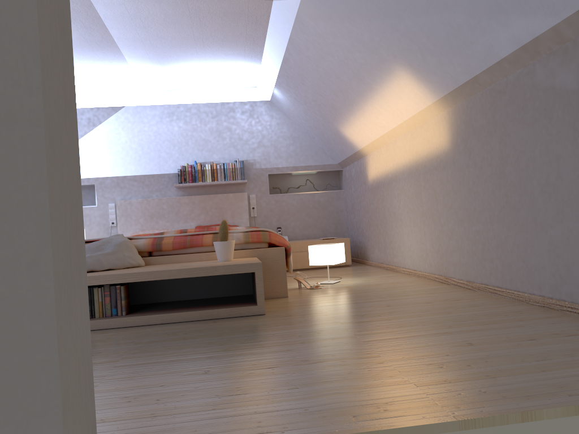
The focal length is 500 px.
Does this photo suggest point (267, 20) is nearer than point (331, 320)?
No

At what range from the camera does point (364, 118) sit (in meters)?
4.77

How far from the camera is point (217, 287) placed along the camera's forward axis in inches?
135

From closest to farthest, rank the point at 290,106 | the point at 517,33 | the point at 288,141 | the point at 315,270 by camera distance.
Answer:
the point at 517,33, the point at 315,270, the point at 290,106, the point at 288,141

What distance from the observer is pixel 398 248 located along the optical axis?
15.5 ft

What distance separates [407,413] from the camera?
128 cm

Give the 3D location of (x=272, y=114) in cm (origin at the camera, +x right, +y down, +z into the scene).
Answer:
(-23, -136, 666)

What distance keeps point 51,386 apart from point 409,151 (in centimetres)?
378

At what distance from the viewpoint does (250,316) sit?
288 cm

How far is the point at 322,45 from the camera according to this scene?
4.15 meters

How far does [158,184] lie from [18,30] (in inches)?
223

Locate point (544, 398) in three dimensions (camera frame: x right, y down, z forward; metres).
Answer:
(0.67, 0.48, 1.32)

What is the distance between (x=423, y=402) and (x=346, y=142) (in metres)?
4.61

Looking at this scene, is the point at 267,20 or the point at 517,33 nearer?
the point at 517,33

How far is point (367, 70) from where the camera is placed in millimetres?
3928

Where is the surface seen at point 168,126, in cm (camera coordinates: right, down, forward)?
(-157, -117, 650)

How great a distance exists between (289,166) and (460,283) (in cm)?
361

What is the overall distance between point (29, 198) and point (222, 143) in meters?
5.74

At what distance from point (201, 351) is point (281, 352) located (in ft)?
1.18

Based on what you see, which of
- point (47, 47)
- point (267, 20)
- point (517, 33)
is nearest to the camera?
point (47, 47)

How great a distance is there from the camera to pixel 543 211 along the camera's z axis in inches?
99.3

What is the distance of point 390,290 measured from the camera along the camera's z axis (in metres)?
3.56

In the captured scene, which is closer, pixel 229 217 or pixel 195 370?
pixel 195 370
